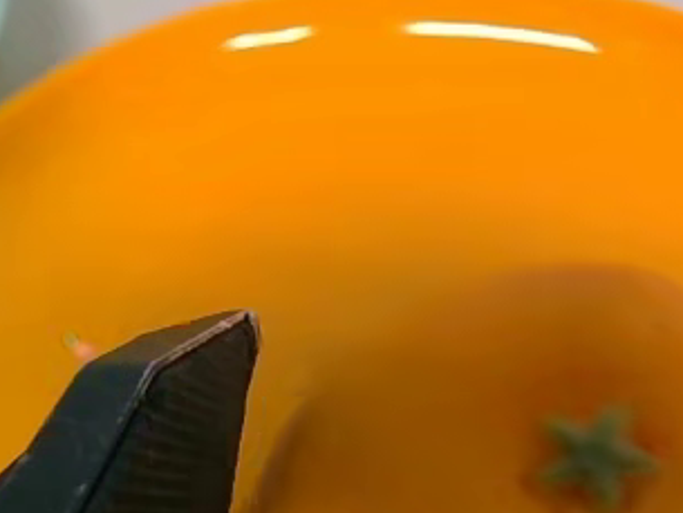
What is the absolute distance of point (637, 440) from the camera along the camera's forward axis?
10.4cm

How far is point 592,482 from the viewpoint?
0.098m

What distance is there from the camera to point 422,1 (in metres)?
0.205

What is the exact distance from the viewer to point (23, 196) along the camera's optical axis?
17.2cm

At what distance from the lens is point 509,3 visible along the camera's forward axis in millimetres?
201

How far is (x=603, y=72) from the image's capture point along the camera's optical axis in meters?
0.194

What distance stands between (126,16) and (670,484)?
0.588ft

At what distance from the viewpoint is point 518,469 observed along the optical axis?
0.101 meters

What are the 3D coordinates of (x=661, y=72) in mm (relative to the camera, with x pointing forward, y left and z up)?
(189, -71, 41)

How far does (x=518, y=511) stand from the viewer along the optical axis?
0.097 m

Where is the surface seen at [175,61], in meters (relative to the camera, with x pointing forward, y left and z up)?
(0.195, 0.034, 0.041)

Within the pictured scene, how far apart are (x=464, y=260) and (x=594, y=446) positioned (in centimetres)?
6.2

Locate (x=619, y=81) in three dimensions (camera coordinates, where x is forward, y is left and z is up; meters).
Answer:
(0.192, -0.062, 0.039)

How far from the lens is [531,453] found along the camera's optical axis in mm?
103
